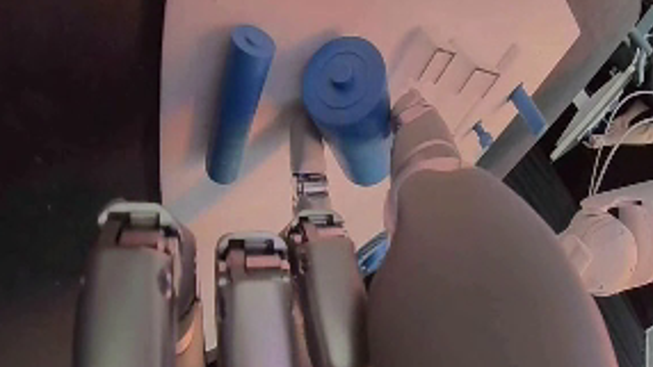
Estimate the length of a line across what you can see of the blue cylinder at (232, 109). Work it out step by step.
Actual span ≈ 4.6 cm
Edges: (212, 176), (257, 28)
Apparent span = √((257 - 212)² + (176 - 28)²) = 155 px
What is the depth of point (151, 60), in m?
0.075
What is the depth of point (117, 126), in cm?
8.0
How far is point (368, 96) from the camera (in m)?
0.108
